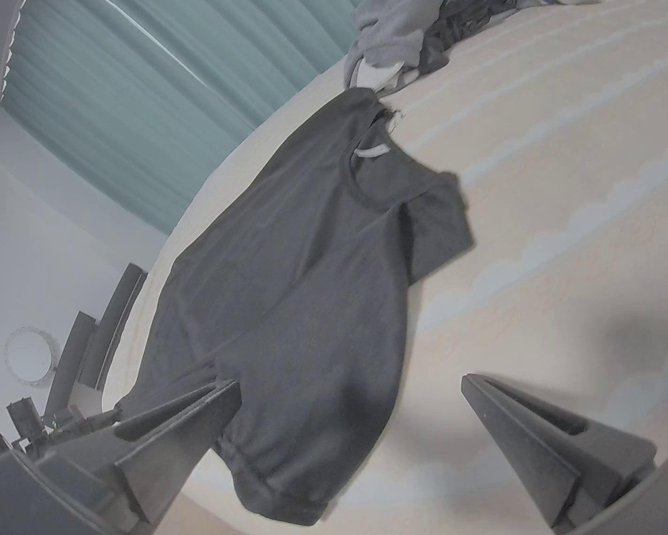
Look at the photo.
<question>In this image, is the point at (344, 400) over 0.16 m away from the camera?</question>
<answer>No.</answer>
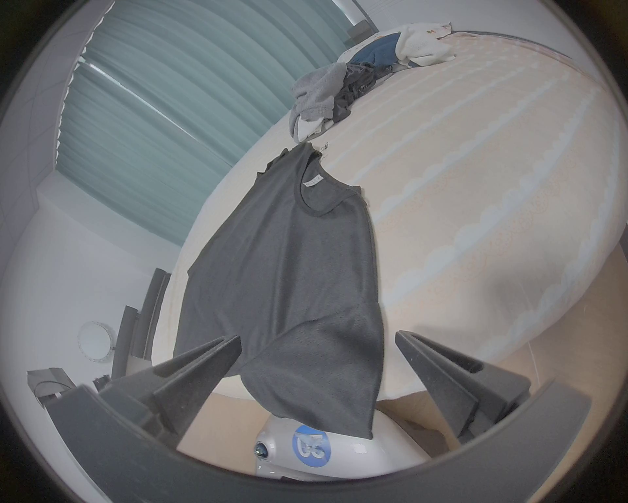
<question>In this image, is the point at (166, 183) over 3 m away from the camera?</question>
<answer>No.</answer>
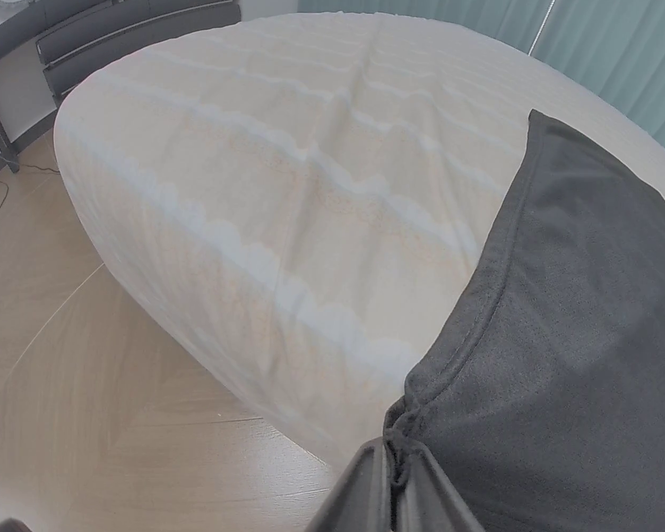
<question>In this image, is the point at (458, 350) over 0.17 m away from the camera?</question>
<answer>No.</answer>
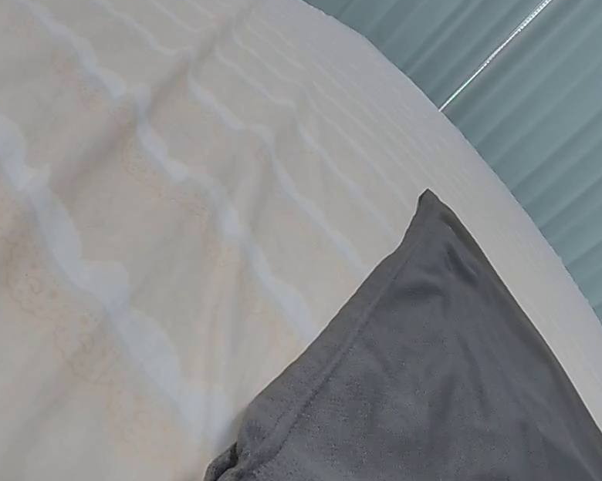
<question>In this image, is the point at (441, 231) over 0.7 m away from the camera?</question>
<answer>No.</answer>
